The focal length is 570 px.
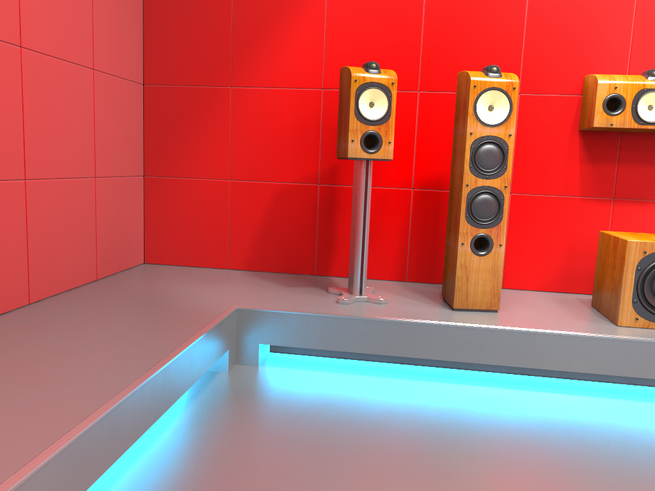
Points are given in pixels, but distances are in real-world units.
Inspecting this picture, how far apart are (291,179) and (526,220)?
4.10 ft

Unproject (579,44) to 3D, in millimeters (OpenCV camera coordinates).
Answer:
(1231, -984, 2775)

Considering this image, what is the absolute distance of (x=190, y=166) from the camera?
3146mm

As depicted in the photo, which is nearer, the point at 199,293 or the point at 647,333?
the point at 647,333

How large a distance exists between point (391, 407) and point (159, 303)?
3.45ft

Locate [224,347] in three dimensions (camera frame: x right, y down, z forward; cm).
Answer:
(-41, 40, 225)

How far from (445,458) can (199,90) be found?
2281 millimetres

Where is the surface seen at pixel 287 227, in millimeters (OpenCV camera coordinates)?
(-219, -96, 3112)

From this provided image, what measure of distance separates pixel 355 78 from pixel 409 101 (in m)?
0.62

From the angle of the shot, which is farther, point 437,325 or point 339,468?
point 437,325

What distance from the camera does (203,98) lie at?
10.1 feet

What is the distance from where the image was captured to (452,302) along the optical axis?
8.17 feet

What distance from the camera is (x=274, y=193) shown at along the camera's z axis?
3.10 m

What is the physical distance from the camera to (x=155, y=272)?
304cm

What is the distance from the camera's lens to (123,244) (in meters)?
3.02

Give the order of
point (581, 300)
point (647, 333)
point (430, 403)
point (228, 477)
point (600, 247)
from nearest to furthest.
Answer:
point (228, 477) → point (430, 403) → point (647, 333) → point (600, 247) → point (581, 300)

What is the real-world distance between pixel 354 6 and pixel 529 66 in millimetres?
933

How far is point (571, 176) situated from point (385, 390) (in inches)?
59.5

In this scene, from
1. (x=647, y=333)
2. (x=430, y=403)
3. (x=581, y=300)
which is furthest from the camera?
(x=581, y=300)

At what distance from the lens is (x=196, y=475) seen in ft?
5.11

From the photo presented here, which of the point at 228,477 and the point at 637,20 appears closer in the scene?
the point at 228,477

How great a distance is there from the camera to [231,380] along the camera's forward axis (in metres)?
2.24

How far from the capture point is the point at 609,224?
9.41 ft
